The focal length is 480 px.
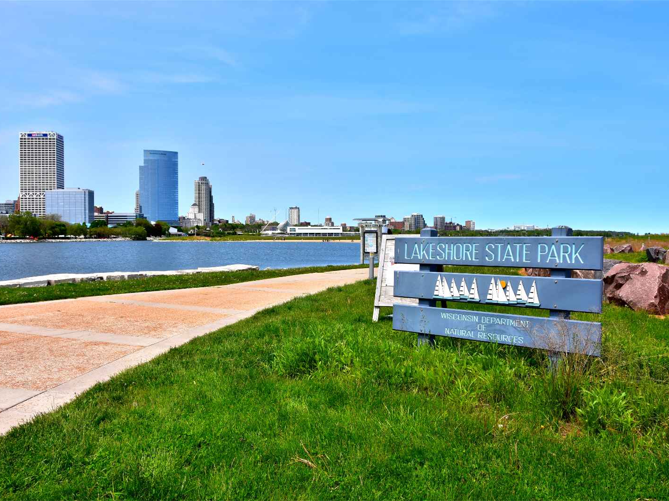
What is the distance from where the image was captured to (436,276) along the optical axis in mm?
6021

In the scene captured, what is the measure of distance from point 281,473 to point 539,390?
98.1 inches

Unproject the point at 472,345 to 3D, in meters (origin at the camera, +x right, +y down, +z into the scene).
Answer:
(1.76, 1.22, 6.11)

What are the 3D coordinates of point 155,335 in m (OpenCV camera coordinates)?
(-2.91, 1.39, 7.86)

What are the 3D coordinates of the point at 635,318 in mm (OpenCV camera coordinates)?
(5675, 1281, 8997)

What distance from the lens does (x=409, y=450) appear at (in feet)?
11.6

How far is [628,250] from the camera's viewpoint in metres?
26.3

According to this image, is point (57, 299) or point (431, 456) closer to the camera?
point (431, 456)

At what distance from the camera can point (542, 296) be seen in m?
5.27

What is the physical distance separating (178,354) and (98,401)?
1772 millimetres

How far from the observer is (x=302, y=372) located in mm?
5465

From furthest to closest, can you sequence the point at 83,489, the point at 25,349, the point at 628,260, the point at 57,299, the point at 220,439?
the point at 628,260
the point at 57,299
the point at 25,349
the point at 220,439
the point at 83,489

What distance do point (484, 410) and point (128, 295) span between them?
437 inches

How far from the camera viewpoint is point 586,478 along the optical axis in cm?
321

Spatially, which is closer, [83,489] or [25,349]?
[83,489]

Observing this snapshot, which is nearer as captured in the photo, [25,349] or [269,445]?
[269,445]

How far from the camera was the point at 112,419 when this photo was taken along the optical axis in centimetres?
426

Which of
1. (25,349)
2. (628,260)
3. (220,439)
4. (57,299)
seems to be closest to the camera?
(220,439)

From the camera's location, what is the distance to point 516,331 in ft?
17.6

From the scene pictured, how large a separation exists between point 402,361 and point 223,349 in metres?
2.52

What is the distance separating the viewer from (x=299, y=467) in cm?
338

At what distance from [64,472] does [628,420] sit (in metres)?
4.29

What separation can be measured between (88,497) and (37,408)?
1964mm
